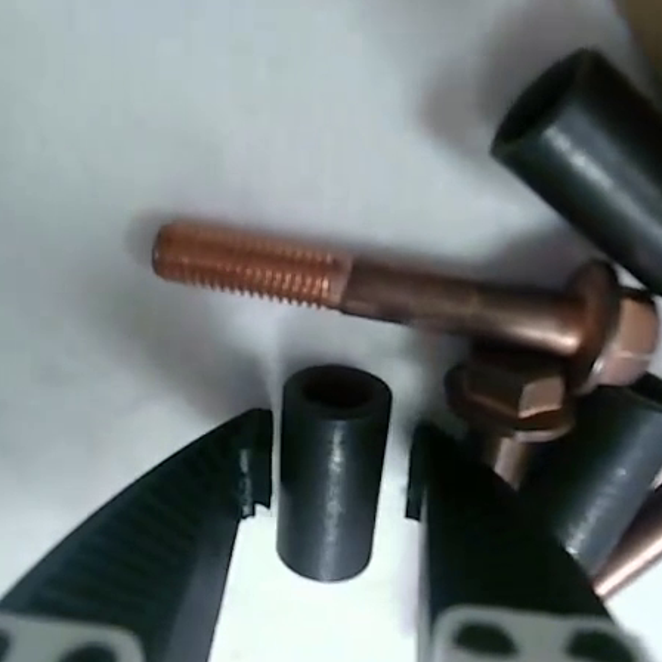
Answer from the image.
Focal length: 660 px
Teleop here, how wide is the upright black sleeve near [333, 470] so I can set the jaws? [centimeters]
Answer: 1.6 cm
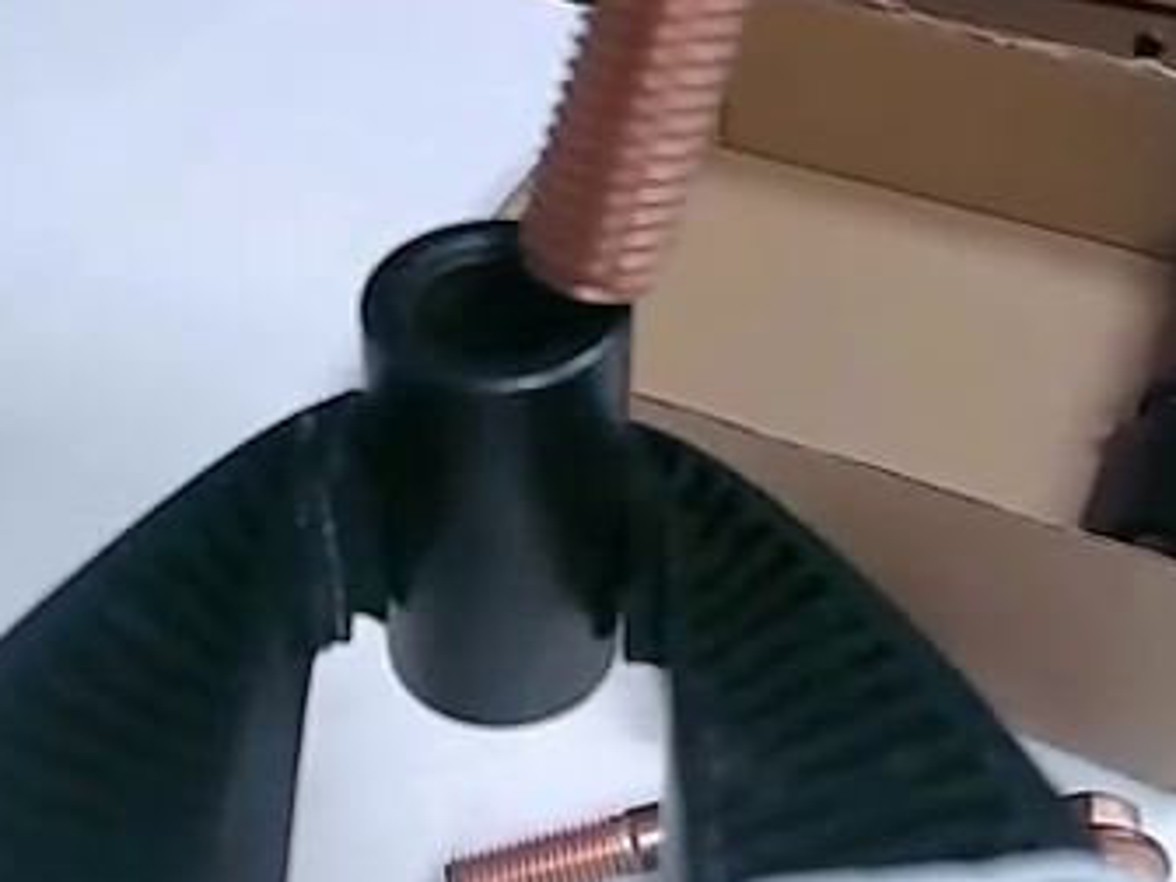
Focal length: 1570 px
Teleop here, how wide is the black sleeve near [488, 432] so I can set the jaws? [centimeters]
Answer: 1.9 cm
